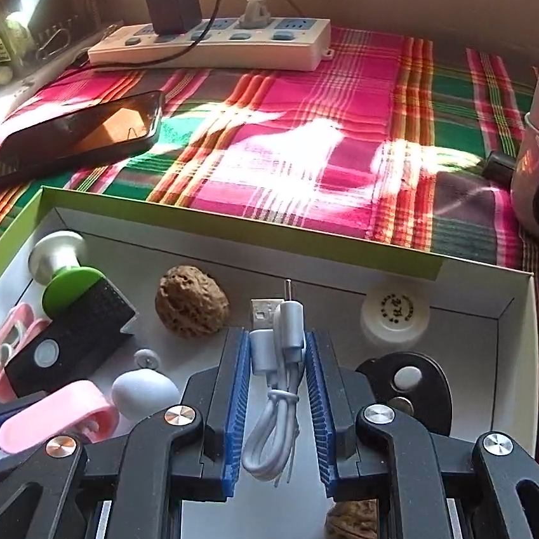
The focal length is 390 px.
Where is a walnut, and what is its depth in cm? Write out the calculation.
Position in the image: (193, 307)
Opposite edges: (163, 277), (217, 330)
Apparent size = sqrt((217 - 163)^2 + (330 - 277)^2) = 76 px
Real size ≈ 2.9 cm
Depth = focal length * real size / apparent size = 390 * 2.9 / 76 = 14.9 cm
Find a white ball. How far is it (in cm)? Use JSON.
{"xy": [140, 393], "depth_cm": 12.5}
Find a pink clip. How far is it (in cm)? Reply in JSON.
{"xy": [77, 407], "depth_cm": 11.8}
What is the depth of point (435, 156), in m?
0.225
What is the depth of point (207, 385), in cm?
9.2
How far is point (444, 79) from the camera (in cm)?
29.3
